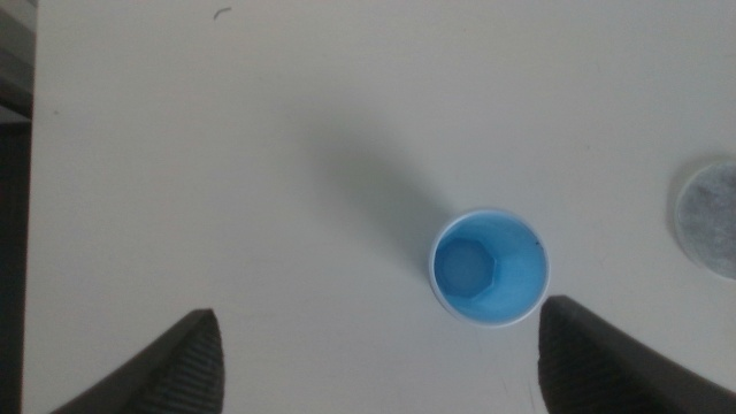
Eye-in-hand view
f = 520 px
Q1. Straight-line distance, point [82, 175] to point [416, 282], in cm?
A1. 26

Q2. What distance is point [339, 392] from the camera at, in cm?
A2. 36

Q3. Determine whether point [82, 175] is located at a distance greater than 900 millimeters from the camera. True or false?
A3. False

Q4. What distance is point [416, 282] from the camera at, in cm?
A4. 38

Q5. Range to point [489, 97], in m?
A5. 0.40

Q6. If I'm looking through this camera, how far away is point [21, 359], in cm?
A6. 37

